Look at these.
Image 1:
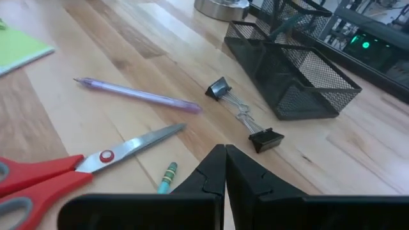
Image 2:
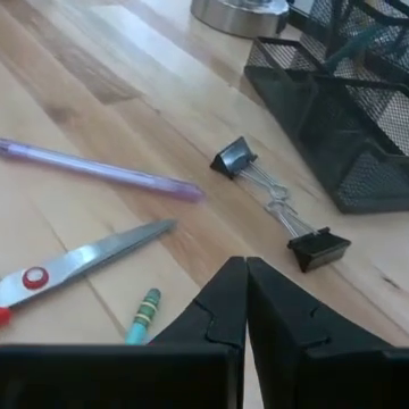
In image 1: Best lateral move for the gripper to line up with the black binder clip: right.
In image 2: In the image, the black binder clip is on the right.
